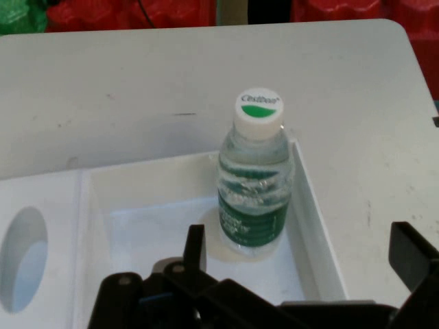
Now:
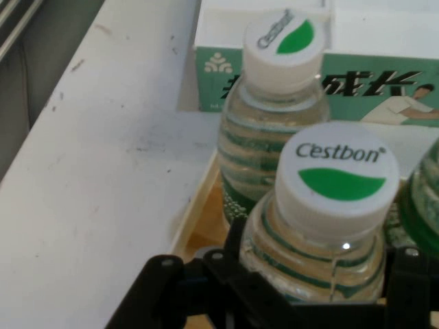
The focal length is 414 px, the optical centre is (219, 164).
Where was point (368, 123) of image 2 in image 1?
out of view
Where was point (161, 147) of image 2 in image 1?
out of view
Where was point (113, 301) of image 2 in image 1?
out of view
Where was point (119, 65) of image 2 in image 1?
out of view
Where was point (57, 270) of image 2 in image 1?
out of view
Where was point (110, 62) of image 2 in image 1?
out of view
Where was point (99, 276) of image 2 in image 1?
out of view
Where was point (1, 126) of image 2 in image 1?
out of view
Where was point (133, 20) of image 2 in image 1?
out of view
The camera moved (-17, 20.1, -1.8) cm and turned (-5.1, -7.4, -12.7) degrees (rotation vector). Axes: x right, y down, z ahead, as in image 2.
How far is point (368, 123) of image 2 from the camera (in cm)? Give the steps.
Match in image 1: out of view, so can't triangulate
Depth by eye ~ 37.4 cm
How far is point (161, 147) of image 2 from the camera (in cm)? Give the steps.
Match in image 1: out of view, so can't triangulate
Depth by eye ~ 36.8 cm
